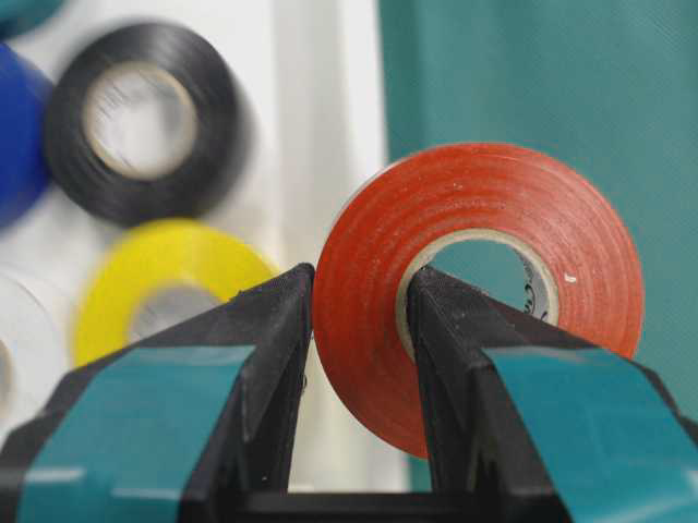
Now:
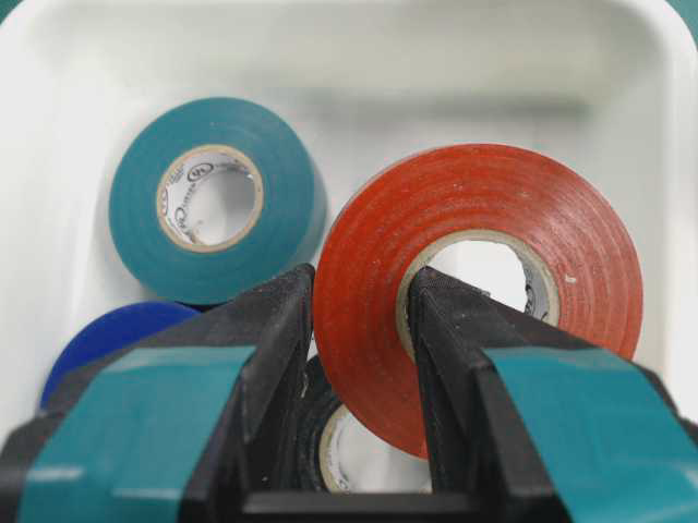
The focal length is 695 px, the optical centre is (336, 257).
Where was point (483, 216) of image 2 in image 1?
moved
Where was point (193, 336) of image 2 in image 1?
on the gripper
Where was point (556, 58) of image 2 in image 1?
out of view
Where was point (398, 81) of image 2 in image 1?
out of view
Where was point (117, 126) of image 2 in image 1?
out of view
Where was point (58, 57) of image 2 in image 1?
out of view
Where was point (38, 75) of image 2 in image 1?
out of view
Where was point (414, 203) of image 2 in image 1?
moved
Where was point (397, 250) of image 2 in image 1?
moved
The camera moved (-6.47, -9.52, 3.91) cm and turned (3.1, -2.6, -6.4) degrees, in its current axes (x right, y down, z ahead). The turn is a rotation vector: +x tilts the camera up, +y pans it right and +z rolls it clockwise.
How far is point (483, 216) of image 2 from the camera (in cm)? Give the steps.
In image 1: it moved, so can't triangulate
Estimated depth: about 14.1 cm
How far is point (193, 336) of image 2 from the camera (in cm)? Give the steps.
In image 1: it moves with the camera, so can't triangulate
Estimated depth: about 11.0 cm
